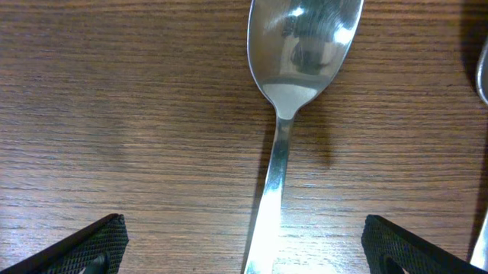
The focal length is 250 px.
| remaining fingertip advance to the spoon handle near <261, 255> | 1.8 cm |
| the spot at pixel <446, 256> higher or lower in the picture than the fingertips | lower |
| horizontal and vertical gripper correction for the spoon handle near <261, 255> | 1.0 cm right and 3.7 cm down |
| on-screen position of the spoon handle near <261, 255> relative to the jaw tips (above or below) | below |
